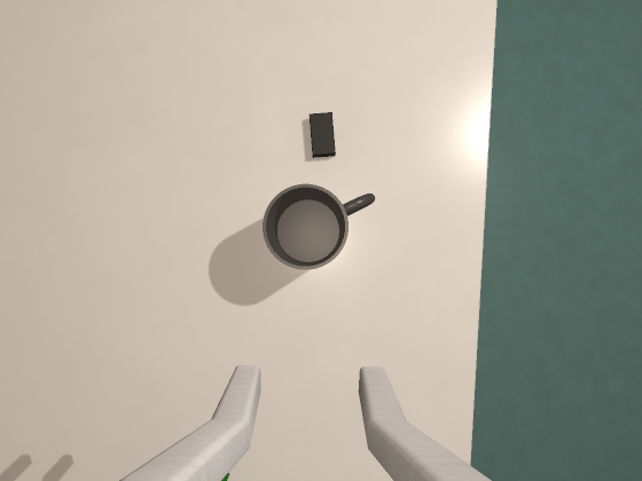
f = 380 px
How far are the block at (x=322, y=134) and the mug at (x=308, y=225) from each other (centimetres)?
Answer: 10.3 cm.
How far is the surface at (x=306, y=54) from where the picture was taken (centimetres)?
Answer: 43.1 cm.
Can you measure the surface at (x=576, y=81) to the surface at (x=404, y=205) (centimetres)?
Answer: 125.3 cm.
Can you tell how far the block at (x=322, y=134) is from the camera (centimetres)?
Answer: 41.7 cm.
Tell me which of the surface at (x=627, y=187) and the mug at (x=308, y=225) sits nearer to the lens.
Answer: The mug at (x=308, y=225).
